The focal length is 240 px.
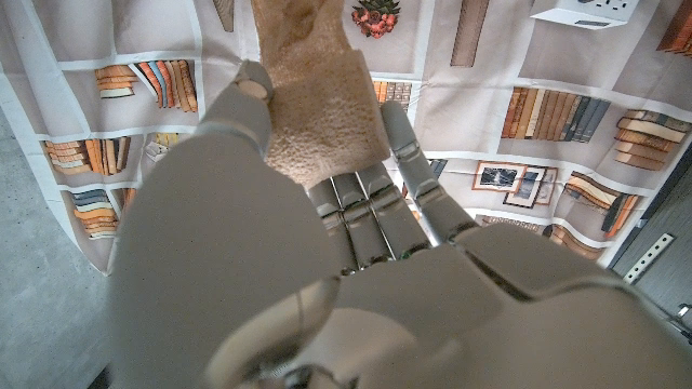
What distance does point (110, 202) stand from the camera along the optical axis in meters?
0.74

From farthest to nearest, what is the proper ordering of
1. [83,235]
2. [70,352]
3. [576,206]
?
[70,352]
[83,235]
[576,206]

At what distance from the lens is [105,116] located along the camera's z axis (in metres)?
0.62

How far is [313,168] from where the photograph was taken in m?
0.12

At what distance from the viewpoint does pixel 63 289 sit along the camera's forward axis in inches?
35.91

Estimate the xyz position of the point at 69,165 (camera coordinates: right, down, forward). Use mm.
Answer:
(-782, -91, 694)

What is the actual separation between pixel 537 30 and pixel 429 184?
1.988 feet

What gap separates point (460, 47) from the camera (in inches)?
20.14

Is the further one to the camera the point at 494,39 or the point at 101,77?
the point at 101,77

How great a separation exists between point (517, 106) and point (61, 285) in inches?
61.79

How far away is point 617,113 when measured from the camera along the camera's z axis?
523mm

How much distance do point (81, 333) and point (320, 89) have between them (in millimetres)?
1503

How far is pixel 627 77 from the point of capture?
498 millimetres

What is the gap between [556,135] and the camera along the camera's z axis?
0.57 metres

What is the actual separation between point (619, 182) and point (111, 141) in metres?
1.26

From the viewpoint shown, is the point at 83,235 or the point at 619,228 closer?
the point at 619,228

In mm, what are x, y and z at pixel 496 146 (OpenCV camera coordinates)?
(376, -119, 581)
